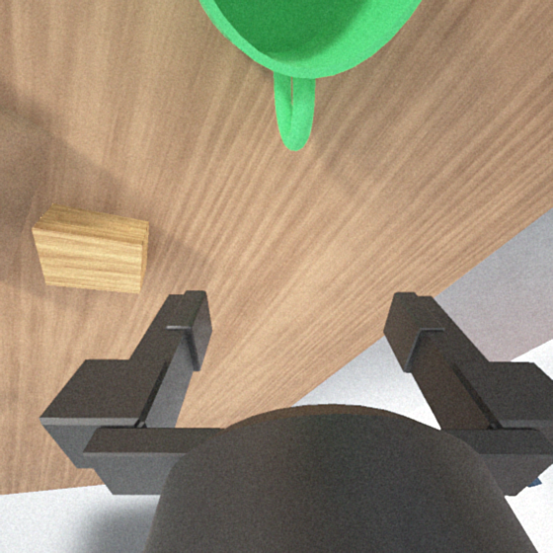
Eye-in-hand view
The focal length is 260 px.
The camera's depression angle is 45 degrees.
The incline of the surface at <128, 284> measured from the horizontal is 0 degrees.
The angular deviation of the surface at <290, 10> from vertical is 90 degrees.
